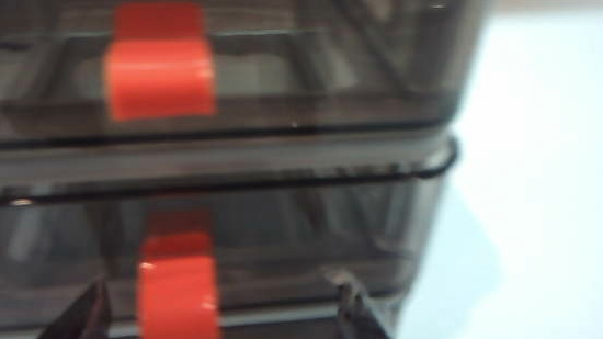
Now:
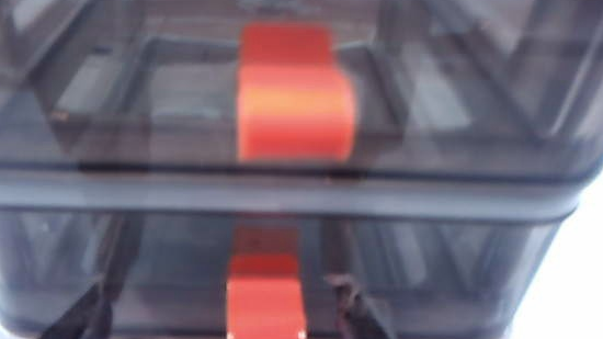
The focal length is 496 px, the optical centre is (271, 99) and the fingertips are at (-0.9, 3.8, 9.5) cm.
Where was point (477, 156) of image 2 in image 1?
[348, 109]
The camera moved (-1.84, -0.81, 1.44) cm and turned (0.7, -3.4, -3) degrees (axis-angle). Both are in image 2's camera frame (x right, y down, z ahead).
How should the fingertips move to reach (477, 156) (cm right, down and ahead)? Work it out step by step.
Same point in image 1: (348, 109)
Lens distortion: small
With the camera's turn undone = (348, 109) rotated by (-0.7, 3.4, 3) degrees = (378, 120)
Disparity in x = 378 - 477 = -99 px
Pixels from centre = 378 - 271 = 107 px
Depth = (focal length · move right - pixels from centre · move ahead) / disparity = (496 · (-1.84) - 107 · 1.44) / (-99) = (-912.64 - 154.08) / (-99) = -1066.72 / (-99) = 10.8 cm
Right of the camera = (x - centre x) · depth / focal length = (477 - 271) · 10.8 / 496 = 4.5 cm
Down from the camera = (y - centre y) · depth / focal length = (156 - 99) · 10.8 / 496 = 1.2 cm
Offset = (right, down, depth) - fingertips = (4.5, 1.2, 10.8) - (-0.9, 3.8, 9.5) = (5.4, -2.6, 1.3) cm
Would closing now pinch that exact spot? no
